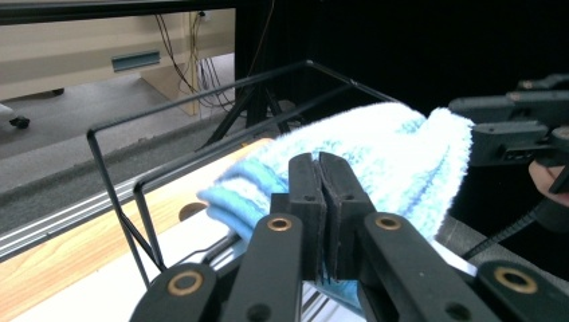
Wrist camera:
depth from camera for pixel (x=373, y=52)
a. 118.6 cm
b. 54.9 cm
a
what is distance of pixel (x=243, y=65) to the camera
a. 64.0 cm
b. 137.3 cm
b
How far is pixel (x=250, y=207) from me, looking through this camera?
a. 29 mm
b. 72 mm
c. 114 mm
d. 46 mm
c
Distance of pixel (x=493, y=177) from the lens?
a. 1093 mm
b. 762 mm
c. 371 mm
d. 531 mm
a
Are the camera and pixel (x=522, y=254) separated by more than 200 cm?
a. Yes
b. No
b
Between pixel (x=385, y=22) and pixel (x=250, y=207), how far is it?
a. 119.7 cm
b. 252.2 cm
a
